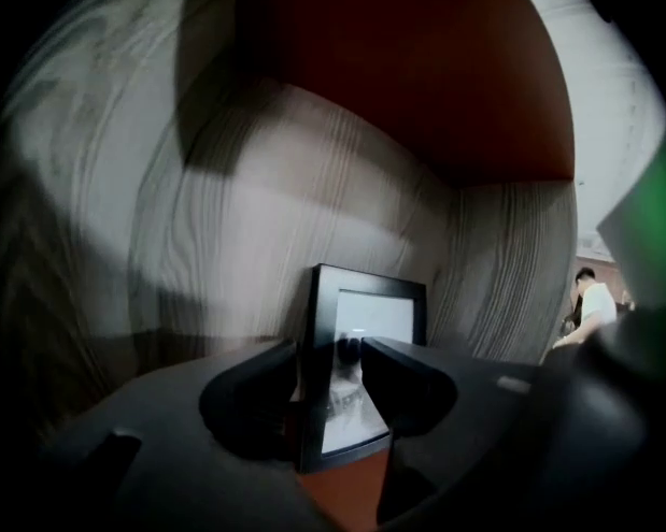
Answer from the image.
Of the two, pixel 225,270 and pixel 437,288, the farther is pixel 437,288.
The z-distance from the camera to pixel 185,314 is 8.0 cm.
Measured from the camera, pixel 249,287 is 9.6 cm away.
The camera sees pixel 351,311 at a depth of 11.4 cm.
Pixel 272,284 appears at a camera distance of 10.2 cm.
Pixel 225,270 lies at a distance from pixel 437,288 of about 19.1 cm.
